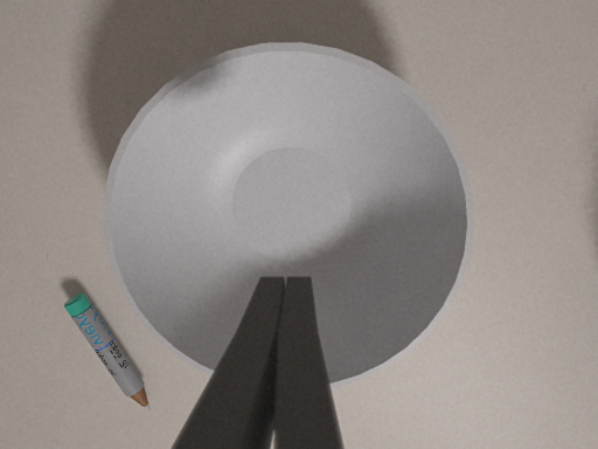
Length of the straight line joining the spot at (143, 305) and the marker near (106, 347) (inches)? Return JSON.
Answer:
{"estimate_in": 3.0}
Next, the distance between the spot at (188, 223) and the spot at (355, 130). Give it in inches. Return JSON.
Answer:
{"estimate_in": 3.8}
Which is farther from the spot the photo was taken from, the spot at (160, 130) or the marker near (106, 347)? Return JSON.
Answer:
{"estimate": "marker near (106, 347)"}
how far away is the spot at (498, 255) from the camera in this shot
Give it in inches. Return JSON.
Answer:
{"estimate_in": 9.7}
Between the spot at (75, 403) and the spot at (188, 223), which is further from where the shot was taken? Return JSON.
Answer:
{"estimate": "spot at (75, 403)"}
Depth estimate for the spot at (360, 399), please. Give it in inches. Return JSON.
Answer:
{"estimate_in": 11.0}
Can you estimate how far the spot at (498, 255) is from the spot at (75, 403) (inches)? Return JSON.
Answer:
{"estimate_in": 10.9}
